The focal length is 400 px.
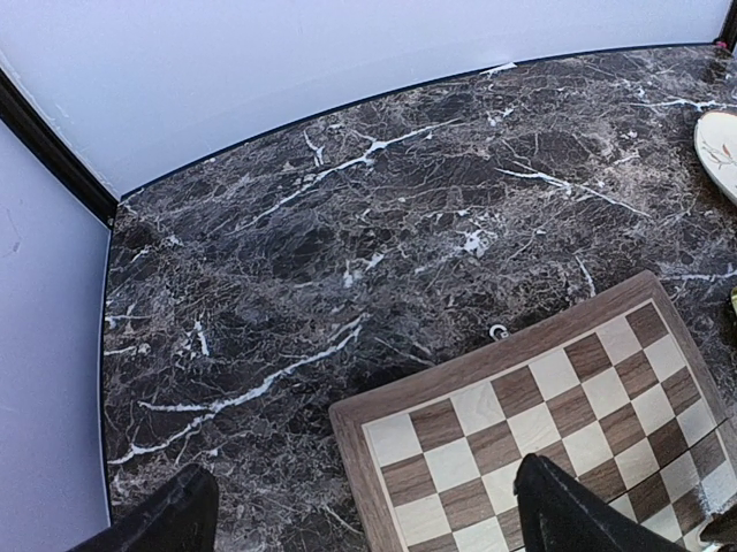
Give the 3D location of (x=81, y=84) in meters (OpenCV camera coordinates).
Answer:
(-0.331, -0.230, 0.351)

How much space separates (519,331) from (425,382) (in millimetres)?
79

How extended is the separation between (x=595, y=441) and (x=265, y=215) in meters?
0.365

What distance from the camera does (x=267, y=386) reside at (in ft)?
1.038

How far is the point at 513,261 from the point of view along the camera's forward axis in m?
0.328

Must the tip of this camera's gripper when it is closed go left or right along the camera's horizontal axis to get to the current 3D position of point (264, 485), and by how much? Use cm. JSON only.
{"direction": "left", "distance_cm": 7.7}

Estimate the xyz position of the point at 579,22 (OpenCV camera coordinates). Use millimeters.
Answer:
(326, -376, 435)

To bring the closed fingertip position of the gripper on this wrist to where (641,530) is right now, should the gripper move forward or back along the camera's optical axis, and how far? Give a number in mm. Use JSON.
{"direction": "back", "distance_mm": 43}

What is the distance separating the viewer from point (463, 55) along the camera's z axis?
463 millimetres

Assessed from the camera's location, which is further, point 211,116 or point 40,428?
point 211,116

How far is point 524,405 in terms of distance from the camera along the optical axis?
24.8 cm

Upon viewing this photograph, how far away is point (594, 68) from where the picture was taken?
0.439 metres

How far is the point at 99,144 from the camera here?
427 millimetres

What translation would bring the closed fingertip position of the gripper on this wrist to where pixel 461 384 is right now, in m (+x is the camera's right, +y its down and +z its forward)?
(0.069, 0.021, 0.172)

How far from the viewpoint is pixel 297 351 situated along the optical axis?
1.072 feet

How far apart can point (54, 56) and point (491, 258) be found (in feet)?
1.704

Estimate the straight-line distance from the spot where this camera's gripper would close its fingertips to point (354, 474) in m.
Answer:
0.175

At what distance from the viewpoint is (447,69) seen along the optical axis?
479mm

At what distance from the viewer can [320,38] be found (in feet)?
1.330

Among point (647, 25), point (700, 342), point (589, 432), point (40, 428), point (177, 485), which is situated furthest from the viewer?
point (647, 25)

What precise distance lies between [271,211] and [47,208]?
0.302 meters

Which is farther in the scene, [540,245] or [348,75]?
[348,75]

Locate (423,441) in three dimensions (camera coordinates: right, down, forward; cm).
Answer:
(4.4, 11.1, 25.0)

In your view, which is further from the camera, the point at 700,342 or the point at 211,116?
the point at 211,116

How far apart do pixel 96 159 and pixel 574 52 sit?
717mm

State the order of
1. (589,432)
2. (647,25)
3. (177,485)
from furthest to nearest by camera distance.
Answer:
(647,25)
(589,432)
(177,485)

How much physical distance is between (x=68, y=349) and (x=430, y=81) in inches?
21.93
